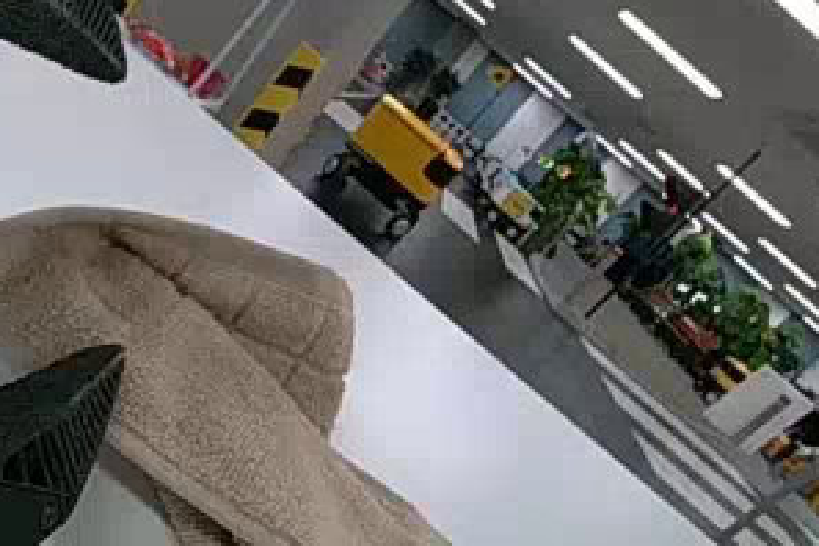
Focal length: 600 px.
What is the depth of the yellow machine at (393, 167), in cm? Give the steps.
Real size: about 70.7 cm
Endpoints: (354, 132), (432, 202)
Size in pixels = sqrt((432 - 354)^2 + (202 - 132)^2) = 105 px
Distance = focal length * real size / size in pixels = 600 * 70.7 / 105 = 404.0 cm
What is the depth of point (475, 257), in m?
5.88
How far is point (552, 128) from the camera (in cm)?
845.9
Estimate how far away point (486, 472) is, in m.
0.40
